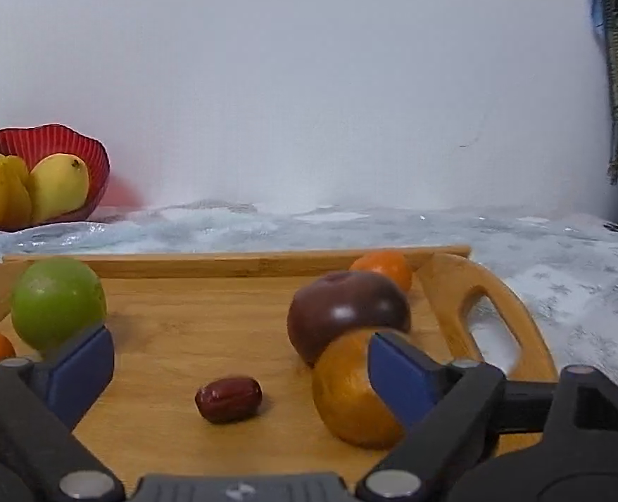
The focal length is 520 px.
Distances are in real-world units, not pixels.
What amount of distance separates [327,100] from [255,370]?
19.36 inches

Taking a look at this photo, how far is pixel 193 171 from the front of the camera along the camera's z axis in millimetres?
734

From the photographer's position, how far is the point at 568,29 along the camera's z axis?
2.065 ft

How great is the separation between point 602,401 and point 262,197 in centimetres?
67.8

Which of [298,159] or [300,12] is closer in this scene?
[300,12]

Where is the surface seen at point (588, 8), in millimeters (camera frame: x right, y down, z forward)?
(412, -331, 616)

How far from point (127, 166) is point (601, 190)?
2.353 ft

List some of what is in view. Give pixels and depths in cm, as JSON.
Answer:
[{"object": "orange", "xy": [355, 396], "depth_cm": 20.8}, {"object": "date", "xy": [228, 398], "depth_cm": 23.4}]

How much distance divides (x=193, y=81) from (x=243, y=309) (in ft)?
1.480

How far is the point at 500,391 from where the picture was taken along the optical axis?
0.298 feet

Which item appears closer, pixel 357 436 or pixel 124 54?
pixel 357 436

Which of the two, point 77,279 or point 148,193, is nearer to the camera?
point 77,279

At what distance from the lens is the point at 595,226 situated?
55.5cm

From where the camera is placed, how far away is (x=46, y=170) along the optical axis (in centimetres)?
54.4

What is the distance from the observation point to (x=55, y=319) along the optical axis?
10.50 inches

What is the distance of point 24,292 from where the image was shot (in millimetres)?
267

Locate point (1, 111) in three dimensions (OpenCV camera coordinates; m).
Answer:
(-0.491, -0.220, 0.715)

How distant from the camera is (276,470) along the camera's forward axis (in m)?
0.210
